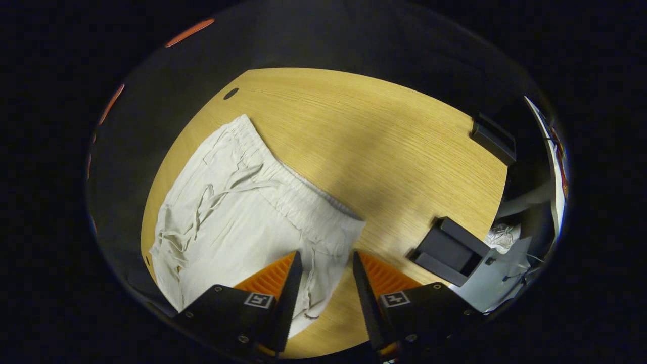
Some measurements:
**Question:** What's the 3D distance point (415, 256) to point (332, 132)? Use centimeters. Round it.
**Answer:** 19 cm

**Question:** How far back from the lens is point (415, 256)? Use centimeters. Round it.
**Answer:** 12 cm

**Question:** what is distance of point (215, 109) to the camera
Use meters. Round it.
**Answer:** 0.32 m

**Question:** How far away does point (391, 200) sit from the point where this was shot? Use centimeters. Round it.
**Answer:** 15 cm

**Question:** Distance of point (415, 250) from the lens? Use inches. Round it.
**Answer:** 5 in

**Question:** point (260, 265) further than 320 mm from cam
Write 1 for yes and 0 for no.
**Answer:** 0

